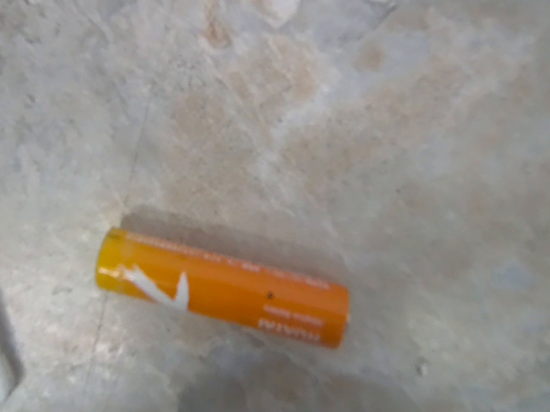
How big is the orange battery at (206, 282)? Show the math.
Actual size ~ 4.2 cm
Endpoints: (98, 255), (347, 319)
Size in the image = sqrt((347 - 98)**2 + (319 - 255)**2) = 257 px
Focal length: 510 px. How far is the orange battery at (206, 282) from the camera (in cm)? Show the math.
Distance = focal length * actual size / size in the image = 510 * 4.2 / 257 = 8.3 cm
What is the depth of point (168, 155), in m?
0.092
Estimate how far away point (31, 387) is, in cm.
10.0
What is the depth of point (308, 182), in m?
0.090
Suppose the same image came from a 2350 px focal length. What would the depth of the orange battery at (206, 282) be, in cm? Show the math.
Distance = focal length * actual size / size in the image = 2350 * 4.2 / 257 = 38.4 cm
